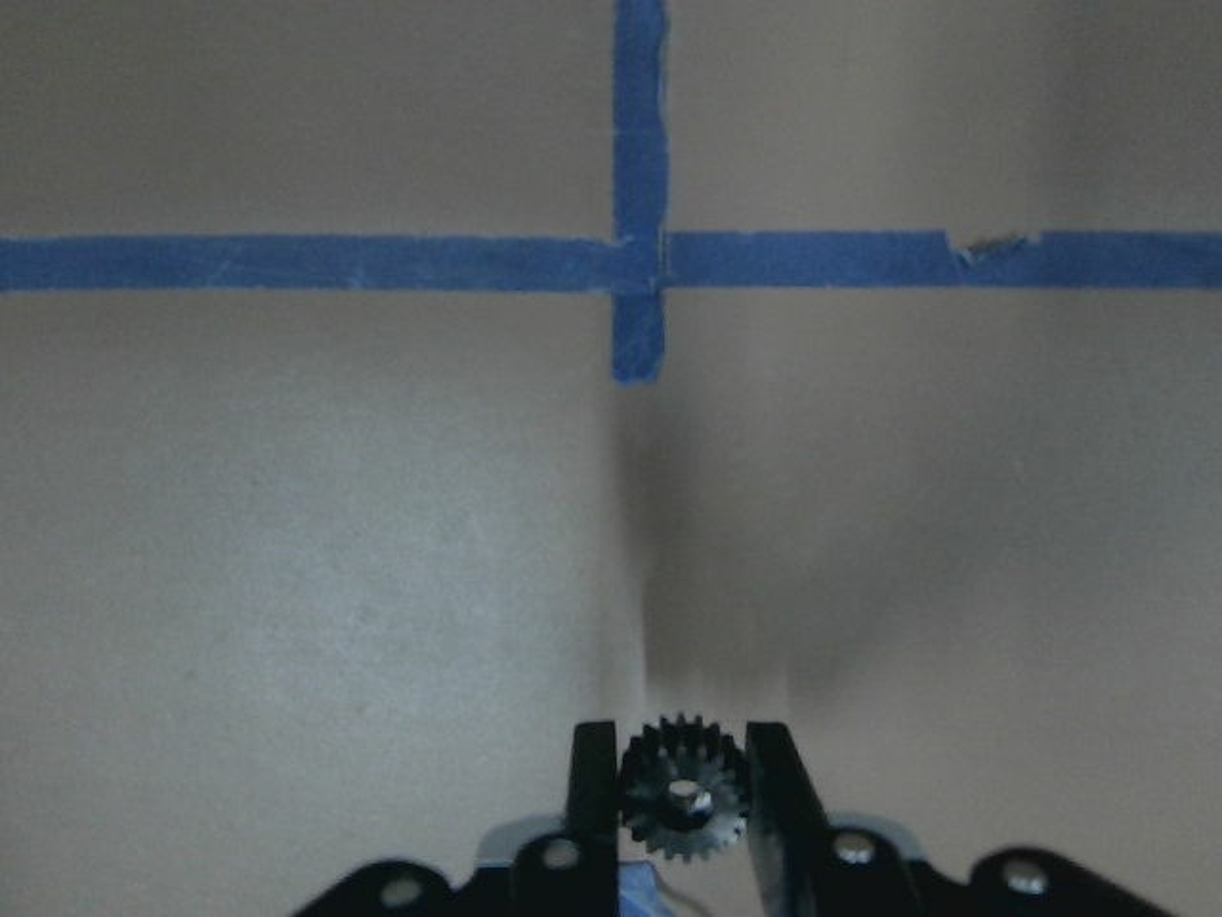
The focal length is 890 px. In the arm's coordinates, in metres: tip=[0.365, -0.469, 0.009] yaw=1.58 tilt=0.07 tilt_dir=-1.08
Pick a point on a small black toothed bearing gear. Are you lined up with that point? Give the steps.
Small black toothed bearing gear: at (678, 793)
Going straight down, the gripper lands at: (680, 778)
Error right in the image ≈ 0.000 m
Error up in the image ≈ 0.004 m
Image right, in the arm's axes = (cos(yaw), sin(yaw)) = (cos(1.58), sin(1.58)) = (-0.009, 1.000)
Image up, in the arm's axes = (-sin(yaw), cos(yaw)) = (-1.000, -0.009)
Move = error right · image right + error up · image up = 0.000 · (-0.009, 1.000) + 0.004 · (-1.000, -0.009) = (-0.004, 0.000) m
Goal = tip + move = (0.365, -0.469) + (-0.004, 0.000) = (0.361, -0.469) m
Distance to move = √((-0.004)² + 0.000²) = 0.004 m
Lined up (within 0.02 m)? 0.004 < 0.02, so yes
